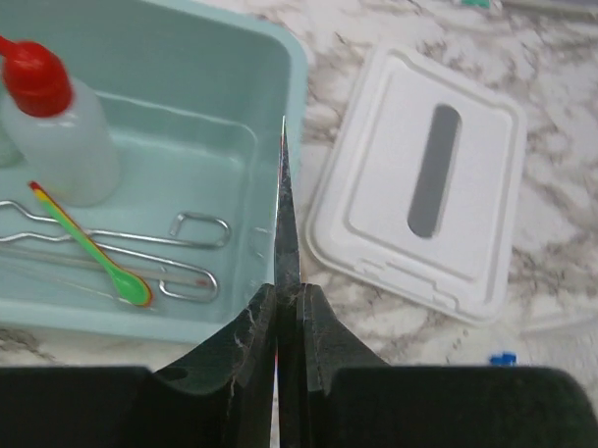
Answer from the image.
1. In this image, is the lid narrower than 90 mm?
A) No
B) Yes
A
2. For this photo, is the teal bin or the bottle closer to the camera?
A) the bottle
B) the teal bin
A
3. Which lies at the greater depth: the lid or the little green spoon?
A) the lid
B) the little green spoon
A
